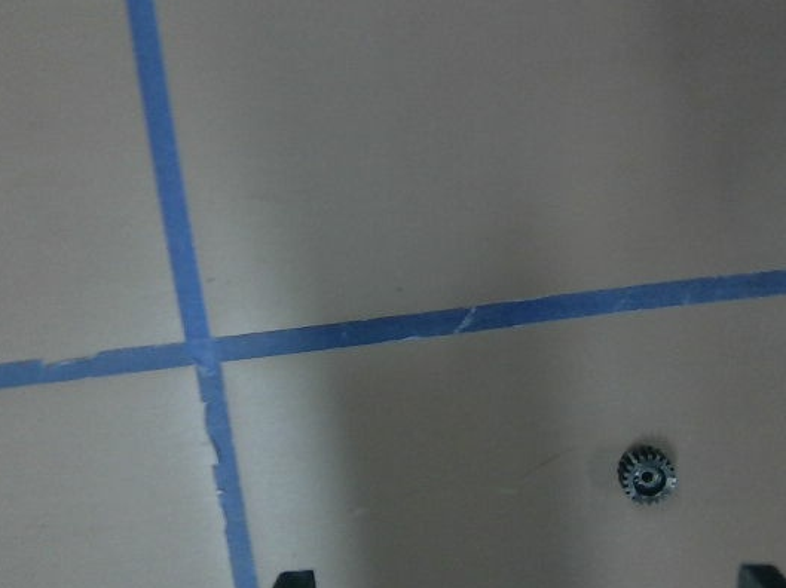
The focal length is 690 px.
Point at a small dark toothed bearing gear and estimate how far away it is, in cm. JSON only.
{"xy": [645, 469], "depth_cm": 27.9}
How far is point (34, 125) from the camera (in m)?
0.26
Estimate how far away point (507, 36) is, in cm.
25.2
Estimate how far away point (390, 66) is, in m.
0.25
